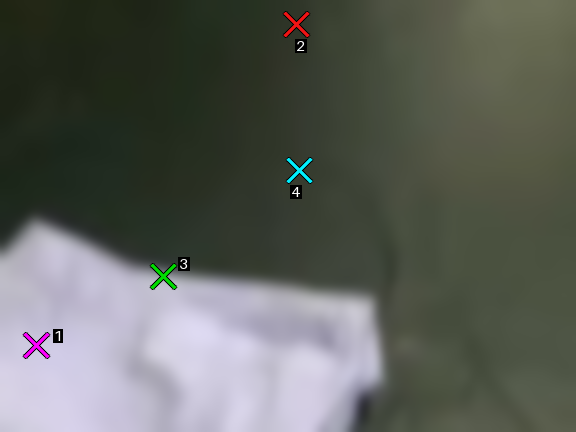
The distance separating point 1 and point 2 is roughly 320 mm.
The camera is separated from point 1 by 361 mm.
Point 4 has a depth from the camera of 472 mm.
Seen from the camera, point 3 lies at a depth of 398 mm.
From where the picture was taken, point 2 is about 591 mm away.
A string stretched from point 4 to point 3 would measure 112 mm.
